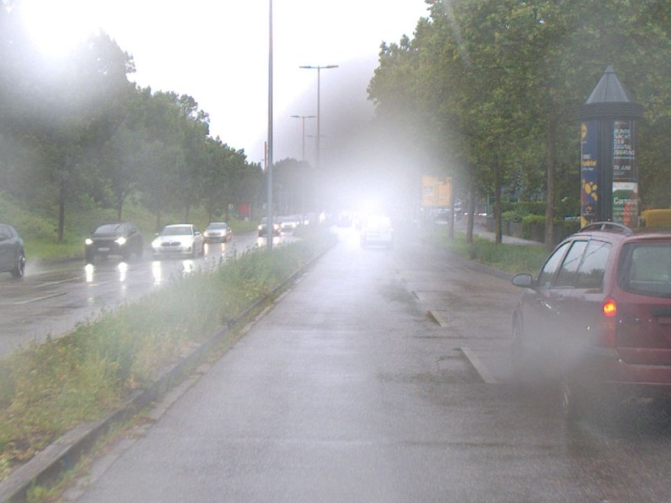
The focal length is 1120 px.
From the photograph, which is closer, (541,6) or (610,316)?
(610,316)

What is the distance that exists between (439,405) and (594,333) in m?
1.88

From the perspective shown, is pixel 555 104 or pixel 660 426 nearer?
pixel 660 426

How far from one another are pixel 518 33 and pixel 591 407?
90.9 ft

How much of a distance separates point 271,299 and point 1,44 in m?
30.6

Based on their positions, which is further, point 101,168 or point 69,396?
point 101,168

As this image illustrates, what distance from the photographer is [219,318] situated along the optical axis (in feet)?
46.9

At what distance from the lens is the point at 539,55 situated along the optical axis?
35166 mm

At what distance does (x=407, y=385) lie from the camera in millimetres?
10550

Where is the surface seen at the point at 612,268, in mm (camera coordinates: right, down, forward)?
(1946, 114, 7860)

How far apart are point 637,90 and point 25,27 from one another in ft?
87.4

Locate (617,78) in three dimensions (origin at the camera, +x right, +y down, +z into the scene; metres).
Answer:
(8.50, -4.96, 33.79)

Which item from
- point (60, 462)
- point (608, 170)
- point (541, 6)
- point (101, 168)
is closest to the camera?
point (60, 462)

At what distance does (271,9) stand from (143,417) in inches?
1019

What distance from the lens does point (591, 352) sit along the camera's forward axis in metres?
8.17

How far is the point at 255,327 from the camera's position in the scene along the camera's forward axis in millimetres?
16025

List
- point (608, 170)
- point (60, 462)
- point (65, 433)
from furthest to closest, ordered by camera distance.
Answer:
point (608, 170) → point (65, 433) → point (60, 462)

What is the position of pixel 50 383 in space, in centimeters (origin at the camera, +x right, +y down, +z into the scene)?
(-226, 100, 895)

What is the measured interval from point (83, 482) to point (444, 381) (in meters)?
5.06

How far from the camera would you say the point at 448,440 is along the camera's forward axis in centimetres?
801

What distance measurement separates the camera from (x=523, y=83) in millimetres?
39192

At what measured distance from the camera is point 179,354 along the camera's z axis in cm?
1112

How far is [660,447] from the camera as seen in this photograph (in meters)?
7.52
